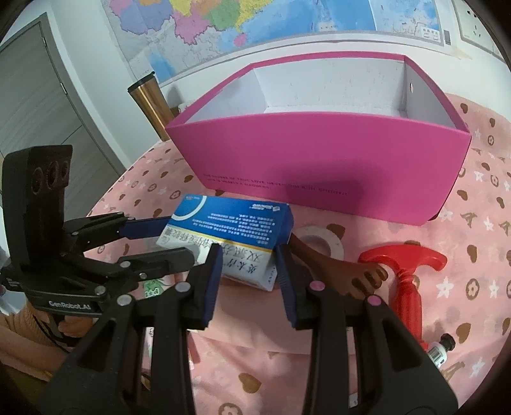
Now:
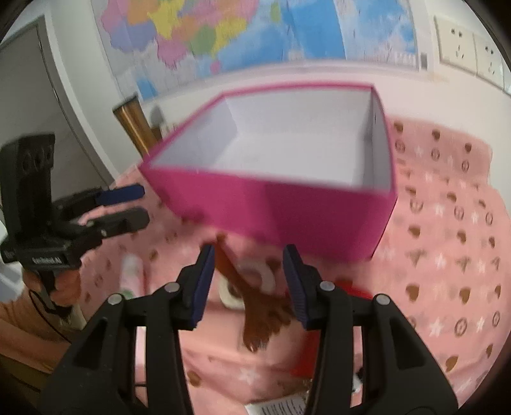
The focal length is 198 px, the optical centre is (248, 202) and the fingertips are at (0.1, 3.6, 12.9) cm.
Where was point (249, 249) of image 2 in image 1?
[305, 217]
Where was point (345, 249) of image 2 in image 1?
[409, 210]
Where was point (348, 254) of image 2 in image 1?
[412, 215]
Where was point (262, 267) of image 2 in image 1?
[326, 234]
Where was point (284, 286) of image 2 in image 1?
[352, 254]
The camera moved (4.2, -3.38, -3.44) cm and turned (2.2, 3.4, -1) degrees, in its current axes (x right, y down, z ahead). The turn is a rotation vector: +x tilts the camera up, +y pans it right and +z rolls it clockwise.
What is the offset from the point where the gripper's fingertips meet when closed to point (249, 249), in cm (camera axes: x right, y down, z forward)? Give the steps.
Same point in image 1: (305, 217)
Lens distortion: small
Corrected for the turn = (305, 217) rotated by (-2.2, -3.4, 1) degrees = (292, 225)
Shift in x = 292 - 249 = 43 px
Pixels from centre = 292 - 248 = 44 px
Depth = (focal length * move right - pixels from centre * move ahead) / shift = (198 * 4.2 - 44 * (-3.44)) / 43 = (831.6 - (-151.36)) / 43 = 982.96 / 43 = 22.9 cm
Right of the camera ≈ 0.1 cm
Down from the camera ≈ 5.7 cm
Offset = (right, down, depth) - fingertips = (0.1, 5.7, 22.9) - (0.1, 3.6, 12.9) = (0.0, 2.1, 10.0) cm
Would the fingertips close on that exact spot? no
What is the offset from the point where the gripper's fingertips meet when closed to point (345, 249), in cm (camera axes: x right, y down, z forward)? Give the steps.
Same point in image 1: (409, 210)
Lens distortion: too large to triangulate
Depth by eye ≈ 15.9 cm
Right of the camera ≈ 8.7 cm
Down from the camera ≈ 4.2 cm
Offset = (right, down, depth) - fingertips = (8.7, 4.2, 15.9) - (0.1, 3.6, 12.9) = (8.6, 0.6, 3.0) cm
Would the fingertips close on that exact spot? no
